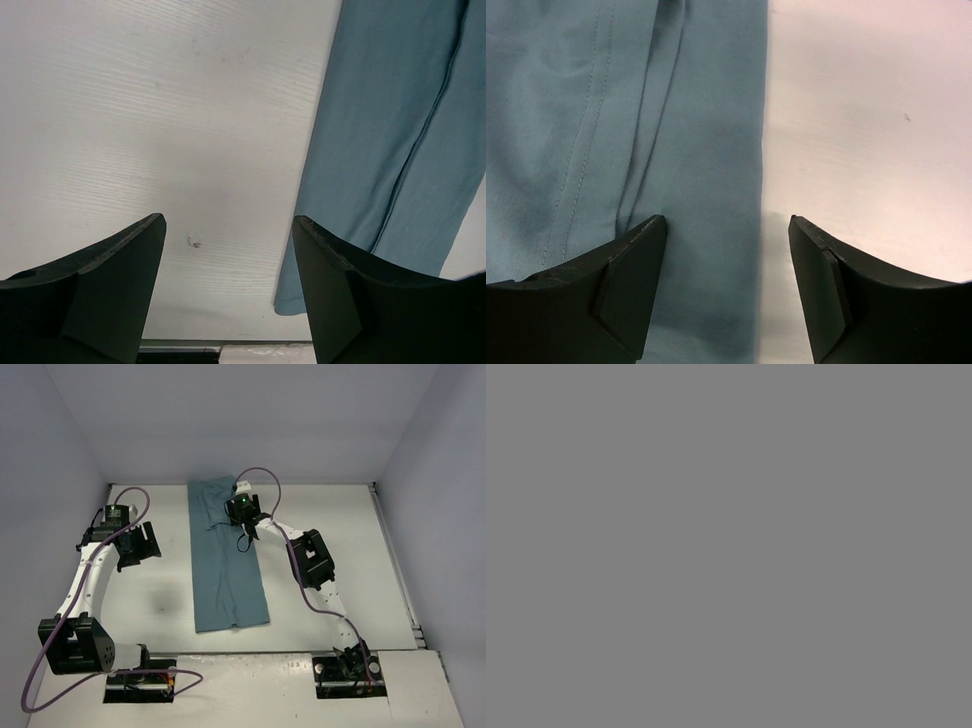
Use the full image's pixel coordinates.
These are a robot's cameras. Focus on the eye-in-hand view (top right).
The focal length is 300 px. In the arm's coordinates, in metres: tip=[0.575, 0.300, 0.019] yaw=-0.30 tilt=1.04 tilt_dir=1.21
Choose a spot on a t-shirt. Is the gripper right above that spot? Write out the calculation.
T-shirt: at (638, 114)
Spot straight below the gripper: (726, 222)
Gap right in the picture ≈ -0.045 m
Gap up in the picture ≈ 0.055 m
Picture right, in the arm's axes = (cos(yaw), sin(yaw)) = (cos(-0.30), sin(-0.30)) = (0.955, -0.296)
Picture up, in the arm's axes = (-sin(yaw), cos(yaw)) = (0.296, 0.955)
Move = gap right × picture right + gap up × picture up = -0.045 × (0.955, -0.296) + 0.055 × (0.296, 0.955) = (-0.027, 0.066) m
New position = tip + move = (0.575, 0.300) + (-0.027, 0.066) = (0.548, 0.366) m
Distance to move = √((-0.027)² + 0.066²) = 0.071 m
Lined up (within 0.02 m)? 0.071 ≥ 0.02, so no
